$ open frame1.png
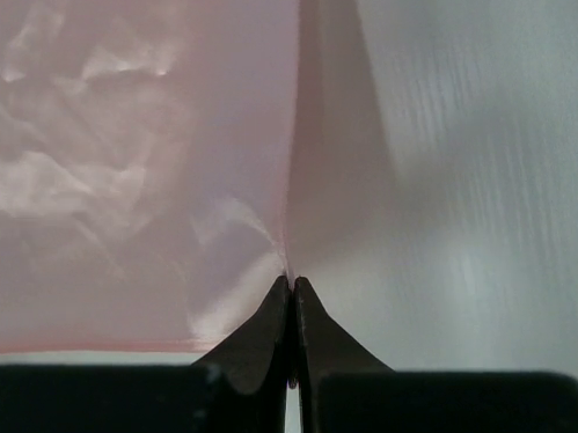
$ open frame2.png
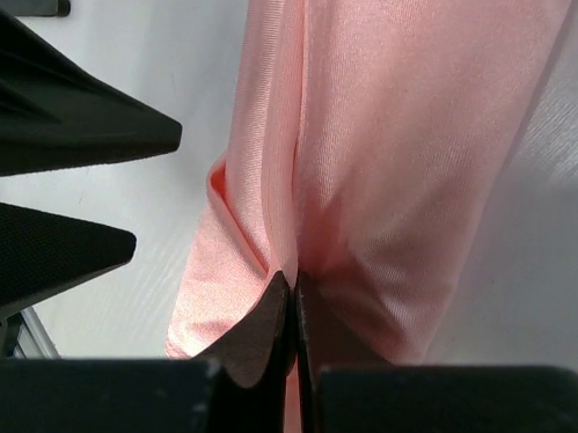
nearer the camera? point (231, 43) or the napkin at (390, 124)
The napkin at (390, 124)

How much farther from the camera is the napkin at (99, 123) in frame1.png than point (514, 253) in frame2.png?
11.2cm

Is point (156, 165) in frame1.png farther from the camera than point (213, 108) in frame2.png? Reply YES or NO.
YES

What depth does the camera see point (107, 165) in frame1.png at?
About 22.8cm

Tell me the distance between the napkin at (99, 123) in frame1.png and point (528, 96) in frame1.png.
About 18.8cm

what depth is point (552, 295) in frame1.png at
About 17.8cm

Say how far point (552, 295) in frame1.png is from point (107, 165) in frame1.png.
About 21.0cm

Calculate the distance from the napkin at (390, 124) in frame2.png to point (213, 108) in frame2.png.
About 7.5cm

